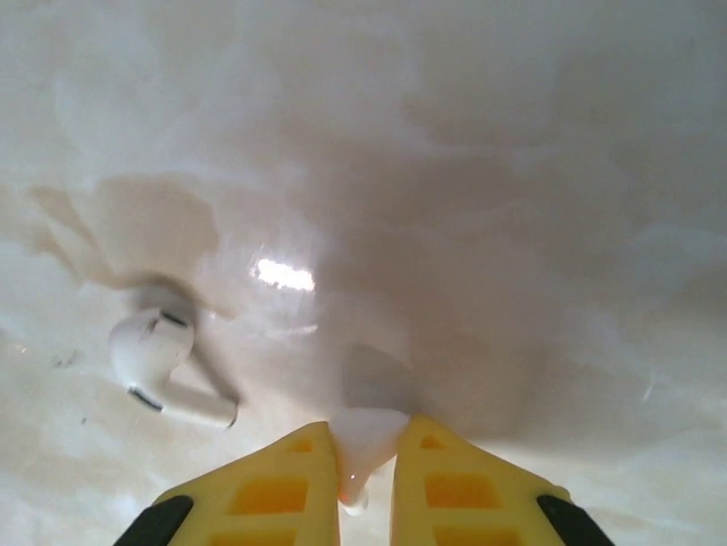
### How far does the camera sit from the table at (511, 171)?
0.067 m, roughly.

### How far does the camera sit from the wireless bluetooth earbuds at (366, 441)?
I'd say 0.085 m.

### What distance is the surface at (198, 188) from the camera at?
About 0.079 m.

